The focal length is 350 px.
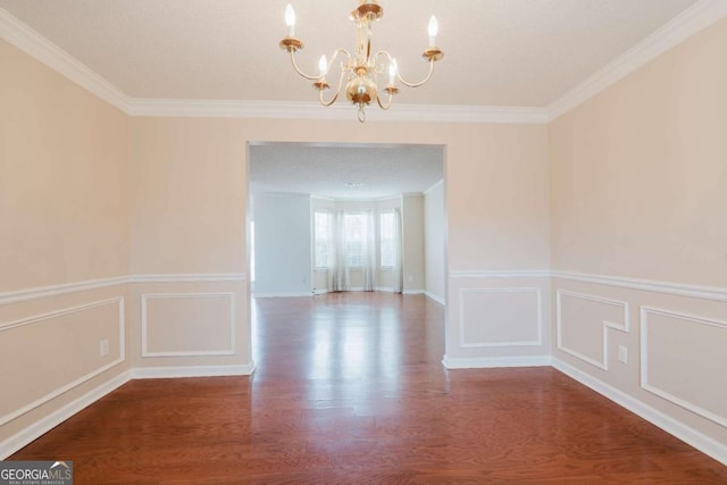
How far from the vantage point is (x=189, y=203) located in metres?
3.31

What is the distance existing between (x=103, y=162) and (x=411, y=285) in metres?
7.14

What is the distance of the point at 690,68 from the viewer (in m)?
2.14

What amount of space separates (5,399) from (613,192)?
14.3 feet

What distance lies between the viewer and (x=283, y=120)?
3393mm

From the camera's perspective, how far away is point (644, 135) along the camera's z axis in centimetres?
246

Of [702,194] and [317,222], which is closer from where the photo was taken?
[702,194]

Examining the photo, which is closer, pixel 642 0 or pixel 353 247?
pixel 642 0

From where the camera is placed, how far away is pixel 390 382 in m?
3.14

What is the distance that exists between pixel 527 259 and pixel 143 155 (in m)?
3.87

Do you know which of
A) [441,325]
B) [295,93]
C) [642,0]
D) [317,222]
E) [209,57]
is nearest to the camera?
[642,0]

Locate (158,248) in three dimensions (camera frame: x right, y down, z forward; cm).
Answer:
(-193, 5, 330)

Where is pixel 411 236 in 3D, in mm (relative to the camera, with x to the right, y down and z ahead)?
(1234, -145, 8953)

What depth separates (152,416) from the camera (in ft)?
8.40

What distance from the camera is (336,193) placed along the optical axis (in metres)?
8.81

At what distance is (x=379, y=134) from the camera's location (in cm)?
346

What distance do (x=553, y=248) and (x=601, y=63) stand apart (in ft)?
5.46

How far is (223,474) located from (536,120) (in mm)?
3909

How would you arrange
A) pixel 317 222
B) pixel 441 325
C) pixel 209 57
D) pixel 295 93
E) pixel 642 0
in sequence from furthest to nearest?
pixel 317 222, pixel 441 325, pixel 295 93, pixel 209 57, pixel 642 0

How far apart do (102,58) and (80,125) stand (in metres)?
0.55

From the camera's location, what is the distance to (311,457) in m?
2.06

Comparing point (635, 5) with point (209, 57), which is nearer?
point (635, 5)

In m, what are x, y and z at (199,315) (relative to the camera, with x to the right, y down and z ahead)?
(-1.56, 0.69, 3.33)
